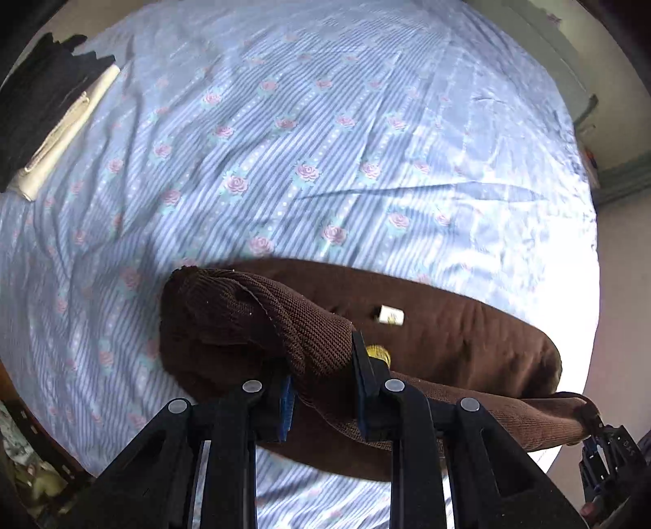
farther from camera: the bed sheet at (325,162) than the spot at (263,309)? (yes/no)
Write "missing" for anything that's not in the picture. Yes.
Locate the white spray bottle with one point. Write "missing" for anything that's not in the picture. missing
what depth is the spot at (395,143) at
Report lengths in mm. 267 millimeters.
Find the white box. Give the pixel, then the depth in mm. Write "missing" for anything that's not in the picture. missing
